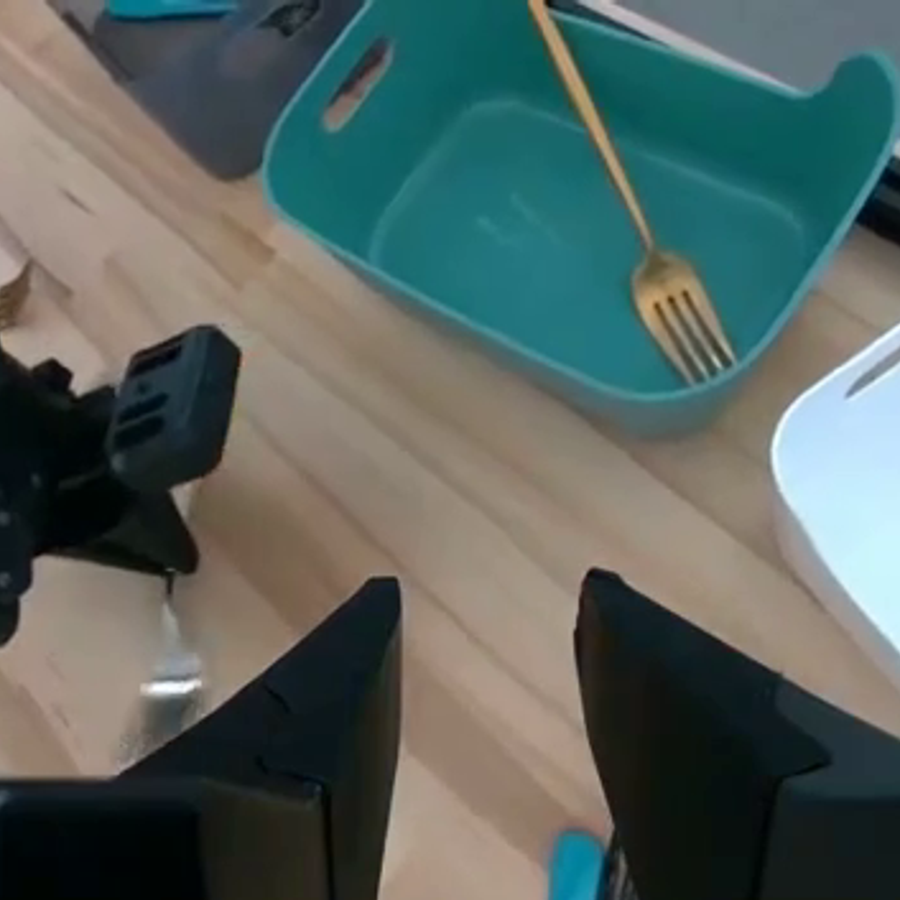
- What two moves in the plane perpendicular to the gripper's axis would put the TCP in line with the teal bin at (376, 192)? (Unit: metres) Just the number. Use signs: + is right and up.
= (-0.032, 0.039)
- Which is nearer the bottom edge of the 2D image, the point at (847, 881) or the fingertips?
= the point at (847, 881)
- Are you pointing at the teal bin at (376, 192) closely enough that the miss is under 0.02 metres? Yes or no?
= no
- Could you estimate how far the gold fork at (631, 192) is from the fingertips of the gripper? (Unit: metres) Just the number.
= 0.267
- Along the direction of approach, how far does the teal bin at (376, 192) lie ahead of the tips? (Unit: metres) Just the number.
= 0.298
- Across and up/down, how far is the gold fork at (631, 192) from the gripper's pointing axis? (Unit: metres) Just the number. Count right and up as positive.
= (0.073, 0.041)
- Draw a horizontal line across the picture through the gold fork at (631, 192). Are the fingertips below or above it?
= below
